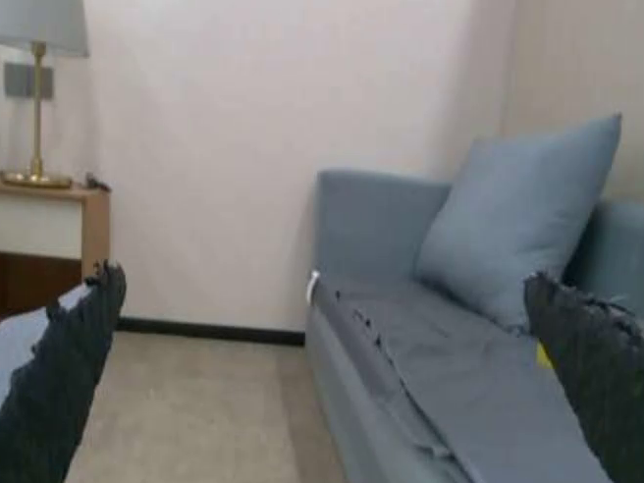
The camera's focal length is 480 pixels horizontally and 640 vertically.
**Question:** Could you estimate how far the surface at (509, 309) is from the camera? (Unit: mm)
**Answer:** 1304mm from the camera.

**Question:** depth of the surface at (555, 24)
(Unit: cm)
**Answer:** Approximately 186.2cm.

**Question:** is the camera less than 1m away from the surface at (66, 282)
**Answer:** no

